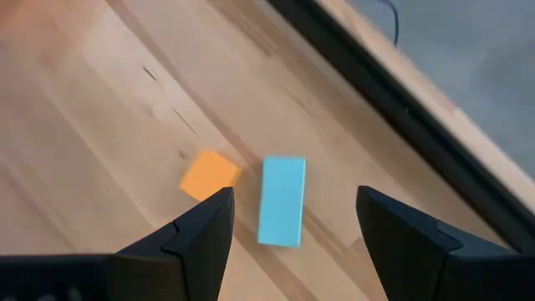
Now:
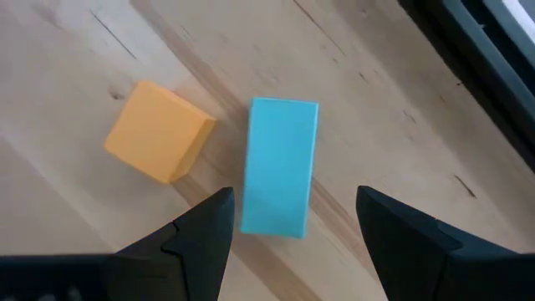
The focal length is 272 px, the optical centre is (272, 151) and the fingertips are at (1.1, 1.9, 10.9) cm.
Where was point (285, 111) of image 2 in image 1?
[284, 164]
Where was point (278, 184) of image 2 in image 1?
[281, 210]
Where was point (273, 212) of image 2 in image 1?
[277, 228]
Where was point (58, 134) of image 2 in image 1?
[147, 178]
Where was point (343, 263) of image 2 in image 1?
[329, 268]
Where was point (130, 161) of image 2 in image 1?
[193, 195]
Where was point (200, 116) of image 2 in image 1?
[234, 168]
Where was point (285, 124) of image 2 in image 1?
[284, 172]
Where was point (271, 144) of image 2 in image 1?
[276, 185]
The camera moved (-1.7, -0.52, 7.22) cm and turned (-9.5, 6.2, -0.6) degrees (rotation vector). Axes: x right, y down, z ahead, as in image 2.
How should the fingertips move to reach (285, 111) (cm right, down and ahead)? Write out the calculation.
Same point in image 1: (284, 164)
Lens distortion: small
Corrected for the turn = (284, 164) rotated by (9.5, -6.2, 0.6) degrees = (255, 119)
Disparity in x = 255 − 285 = -30 px
Pixels from centre = 255 − 272 = -17 px
Depth = (focal length × move right − pixels from centre × move ahead) ÷ disparity = (272 × (-1.7) − (-17) × 7.22) ÷ (-30) = (-462.4 − (-122.74)) ÷ (-30) = -339.66 ÷ (-30) = 11.3 cm
Right of the camera = (x − centre x) × depth ÷ focal length = (285 − 272) × 11.3 ÷ 272 = 0.5 cm
Down from the camera = (y − centre y) × depth ÷ focal length = (111 − 151) × 11.3 ÷ 272 = -1.7 cm
From the fingertips = (right, down, depth) − fingertips = (0.5, -1.7, 11.3) − (1.1, 1.9, 10.9) = (-0.6, -3.6, 0.4) cm
Between the fingers? no
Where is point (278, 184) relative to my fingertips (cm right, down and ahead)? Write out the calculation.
Same point in image 1: (281, 210)
Lens distortion: small
Corrected for the turn = (281, 210) rotated by (9.5, -6.2, 0.6) degrees = (251, 164)
Disparity in x = 251 − 278 = -27 px
Pixels from centre = 251 − 272 = -21 px
Depth = (focal length × move right − pixels from centre × move ahead) ÷ disparity = (272 × (-1.7) − (-21) × 7.22) ÷ (-27) = (-462.4 − (-151.62)) ÷ (-27) = -310.78 ÷ (-27) = 11.5 cm
Right of the camera = (x − centre x) × depth ÷ focal length = (278 − 272) × 11.5 ÷ 272 = 0.3 cm
Down from the camera = (y − centre y) × depth ÷ focal length = (184 − 151) × 11.5 ÷ 272 = 1.4 cm
From the fingertips = (right, down, depth) − fingertips = (0.3, 1.4, 11.5) − (1.1, 1.9, 10.9) = (-0.8, -0.5, 0.6) cm
Between the fingers? maybe
